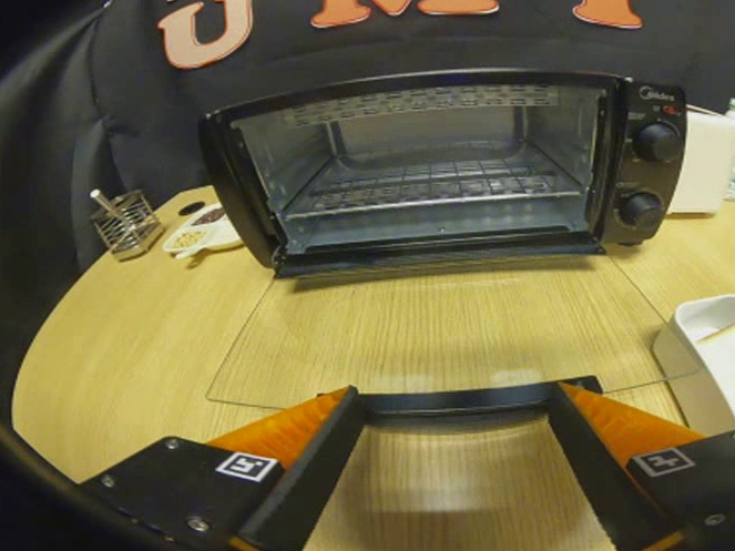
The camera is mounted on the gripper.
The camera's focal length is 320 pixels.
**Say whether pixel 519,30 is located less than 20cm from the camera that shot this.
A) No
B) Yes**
A

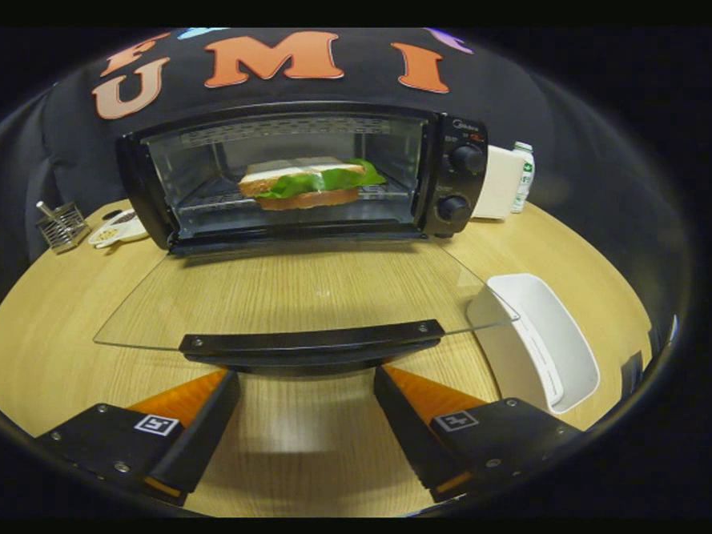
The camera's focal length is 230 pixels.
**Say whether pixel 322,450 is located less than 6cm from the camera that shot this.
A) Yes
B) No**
B

